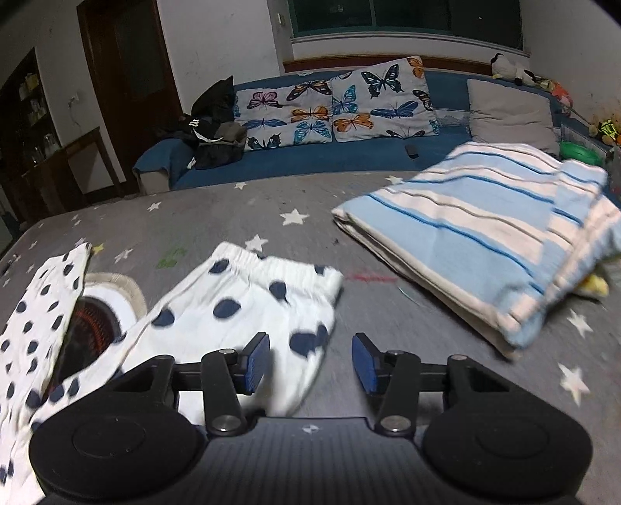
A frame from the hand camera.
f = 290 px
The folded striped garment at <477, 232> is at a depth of 16.9 centimeters.
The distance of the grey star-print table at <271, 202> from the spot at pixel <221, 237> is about 7.3 centimeters.
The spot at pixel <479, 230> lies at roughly 16.9 centimeters from the camera.
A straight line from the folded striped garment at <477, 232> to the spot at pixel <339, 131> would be 144.1 centimeters long.
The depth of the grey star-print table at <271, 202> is 31.7 centimeters.
